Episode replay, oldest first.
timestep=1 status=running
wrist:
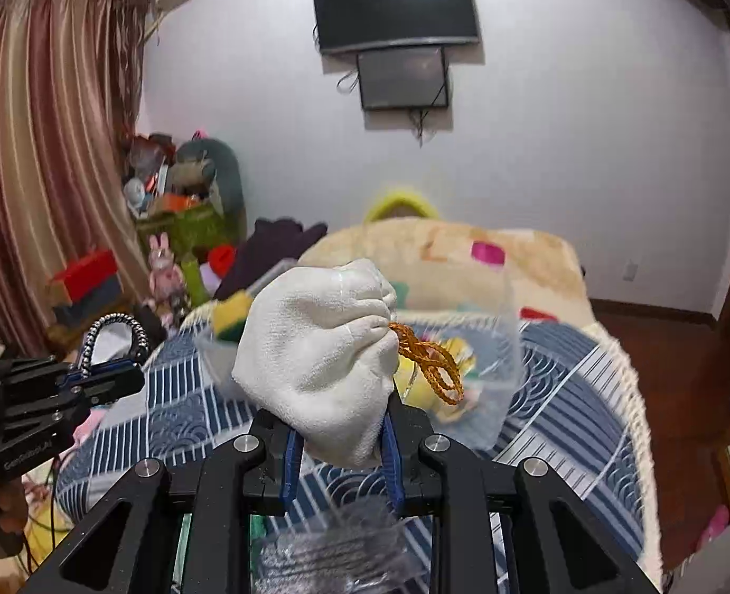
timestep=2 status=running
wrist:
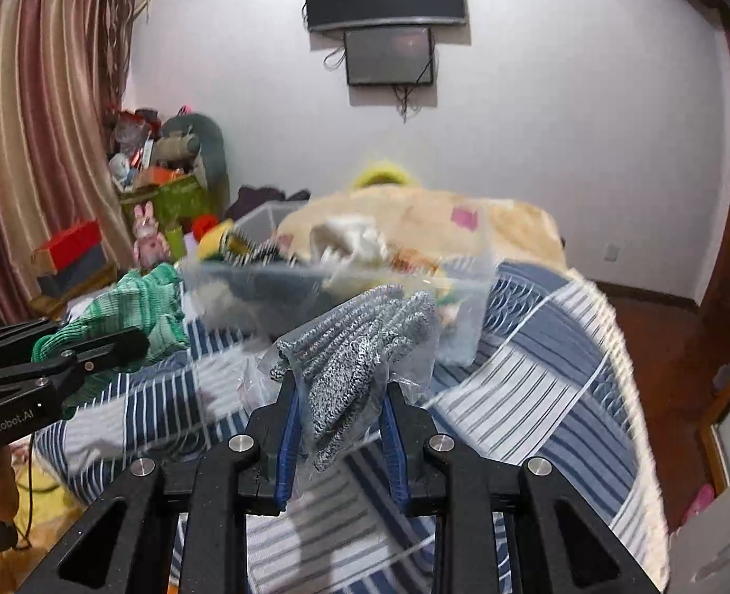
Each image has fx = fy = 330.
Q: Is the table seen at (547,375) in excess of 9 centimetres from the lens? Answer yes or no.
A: Yes
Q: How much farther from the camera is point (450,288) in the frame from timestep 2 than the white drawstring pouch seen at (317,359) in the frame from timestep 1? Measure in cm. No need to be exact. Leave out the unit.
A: 11
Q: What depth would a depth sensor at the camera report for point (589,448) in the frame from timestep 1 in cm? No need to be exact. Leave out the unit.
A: 17
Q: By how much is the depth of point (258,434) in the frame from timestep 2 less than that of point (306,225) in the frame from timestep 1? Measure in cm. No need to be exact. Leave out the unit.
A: 165
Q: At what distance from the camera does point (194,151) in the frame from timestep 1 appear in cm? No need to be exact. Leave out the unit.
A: 154
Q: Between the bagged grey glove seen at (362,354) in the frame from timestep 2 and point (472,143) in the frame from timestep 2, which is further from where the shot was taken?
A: point (472,143) in the frame from timestep 2
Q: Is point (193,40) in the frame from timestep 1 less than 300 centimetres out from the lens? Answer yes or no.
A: Yes
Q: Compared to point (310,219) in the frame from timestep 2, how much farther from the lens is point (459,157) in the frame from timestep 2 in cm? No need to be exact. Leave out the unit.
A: 62
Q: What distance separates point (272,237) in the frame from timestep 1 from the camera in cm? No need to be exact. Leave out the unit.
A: 89
